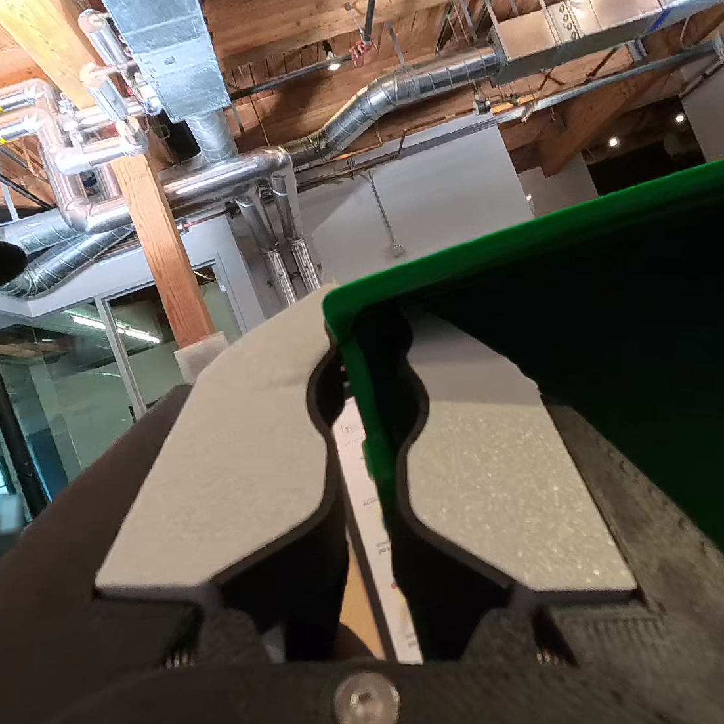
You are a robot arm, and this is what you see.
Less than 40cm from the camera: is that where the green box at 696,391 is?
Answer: Yes.
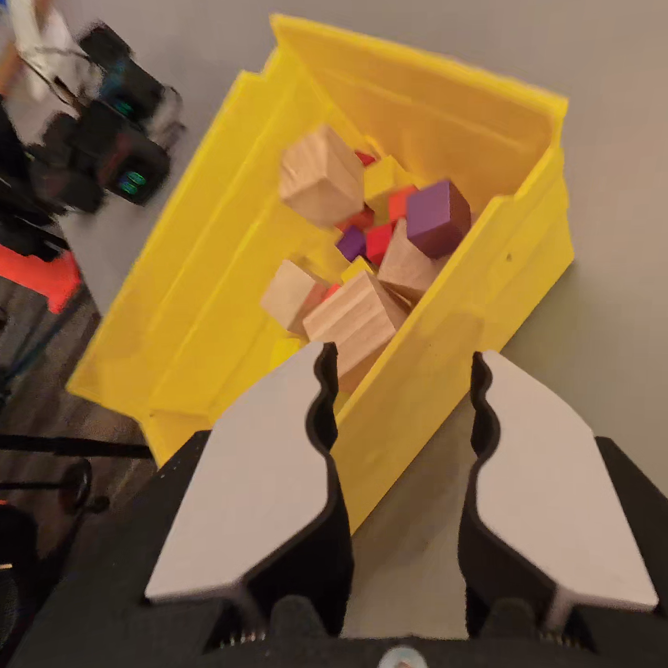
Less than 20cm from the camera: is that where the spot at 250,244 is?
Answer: No.
